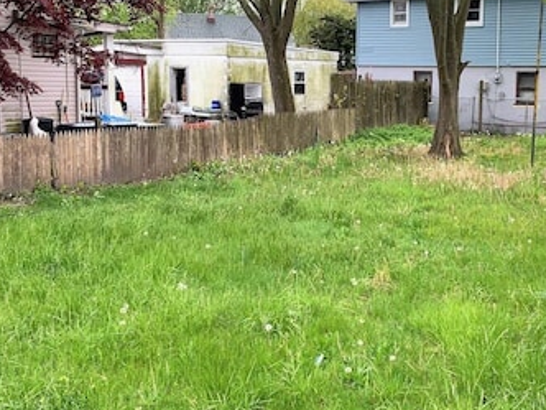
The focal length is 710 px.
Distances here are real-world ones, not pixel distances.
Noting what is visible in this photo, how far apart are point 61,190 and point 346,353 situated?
24.7ft

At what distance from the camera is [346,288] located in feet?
17.2

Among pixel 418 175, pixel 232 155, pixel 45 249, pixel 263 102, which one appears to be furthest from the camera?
pixel 263 102

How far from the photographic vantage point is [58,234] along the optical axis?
6.69m

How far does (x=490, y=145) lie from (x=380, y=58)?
32.3ft

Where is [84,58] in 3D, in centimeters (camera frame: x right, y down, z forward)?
(-327, -258, 1275)

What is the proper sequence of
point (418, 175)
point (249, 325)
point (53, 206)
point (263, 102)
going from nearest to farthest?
point (249, 325) < point (53, 206) < point (418, 175) < point (263, 102)

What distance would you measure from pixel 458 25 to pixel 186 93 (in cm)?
1386

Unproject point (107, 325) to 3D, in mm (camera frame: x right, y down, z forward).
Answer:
(-970, 710, 4351)

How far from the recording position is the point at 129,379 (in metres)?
3.60

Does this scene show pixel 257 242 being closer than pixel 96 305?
No

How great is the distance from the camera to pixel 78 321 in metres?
4.42

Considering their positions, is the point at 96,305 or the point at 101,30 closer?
the point at 96,305

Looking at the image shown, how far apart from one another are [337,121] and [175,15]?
2117cm

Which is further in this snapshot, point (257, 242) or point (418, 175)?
point (418, 175)

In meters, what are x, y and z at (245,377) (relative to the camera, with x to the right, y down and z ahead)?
(-0.13, 0.87, 3.61)

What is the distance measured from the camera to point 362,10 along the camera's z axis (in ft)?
89.4

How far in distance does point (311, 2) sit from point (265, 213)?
3999 cm

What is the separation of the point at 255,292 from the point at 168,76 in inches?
924

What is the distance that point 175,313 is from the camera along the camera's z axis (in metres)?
4.53

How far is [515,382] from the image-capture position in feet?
11.5

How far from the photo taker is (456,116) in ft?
50.7

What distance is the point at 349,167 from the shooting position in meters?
13.1
